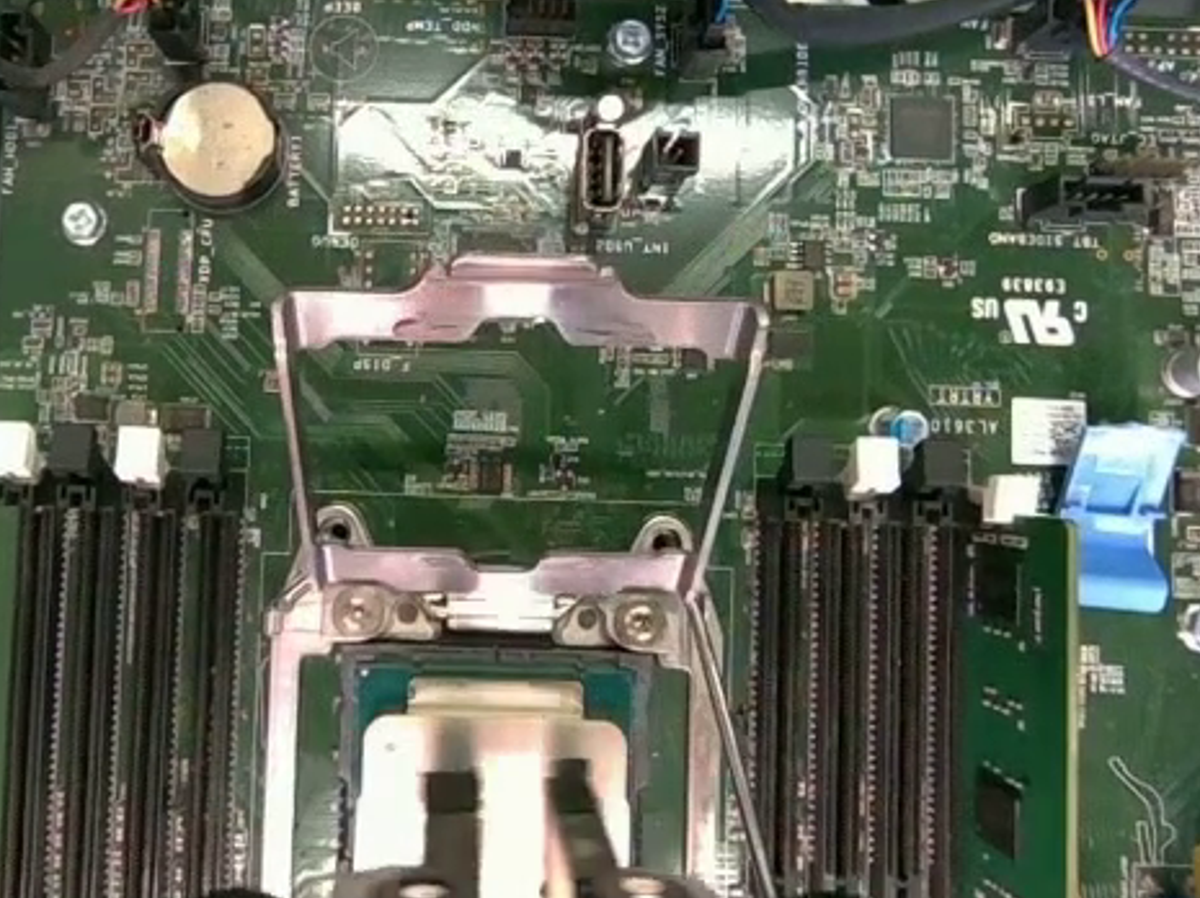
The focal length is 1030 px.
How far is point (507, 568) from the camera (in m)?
0.170
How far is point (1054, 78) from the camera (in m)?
0.180
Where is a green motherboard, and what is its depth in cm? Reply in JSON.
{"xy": [981, 230], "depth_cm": 17.8}
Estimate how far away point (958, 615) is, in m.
0.167
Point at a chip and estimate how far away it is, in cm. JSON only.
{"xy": [917, 119], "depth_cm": 17.9}
